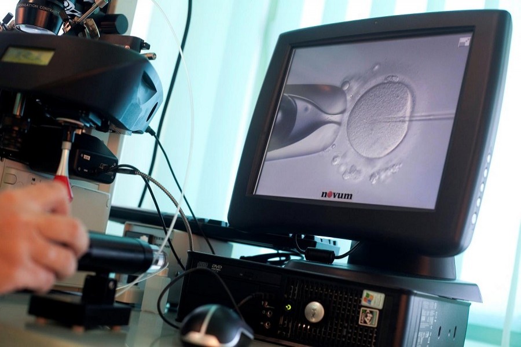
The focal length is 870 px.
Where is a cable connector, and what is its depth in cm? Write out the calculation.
Position in the image: (319, 255)
Endpoints: (304, 253), (334, 257)
Apparent size = √((334 − 304)² + (257 − 253)²) = 30 px
Physical size ≈ 4.0 cm
Depth = focal length × physical size / apparent size = 870 × 4.0 / 30 = 116.0 cm
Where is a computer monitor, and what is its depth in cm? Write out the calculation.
Position in the image: (378, 137)
Endpoints: (253, 232), (510, 28)
Apparent size = √((510 − 253)² + (232 − 28)²) = 328 px
Physical size ≈ 43.3 cm
Depth = focal length × physical size / apparent size = 870 × 43.3 / 328 = 114.9 cm
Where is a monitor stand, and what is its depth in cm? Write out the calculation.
Position in the image: (397, 271)
Endpoints: (290, 261), (477, 287)
Apparent size = √((477 − 290)² + (287 − 261)²) = 189 px
Physical size ≈ 24.7 cm
Depth = focal length × physical size / apparent size = 870 × 24.7 / 189 = 113.7 cm
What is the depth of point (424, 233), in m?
1.062
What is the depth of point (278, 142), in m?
1.247
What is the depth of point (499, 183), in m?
1.602
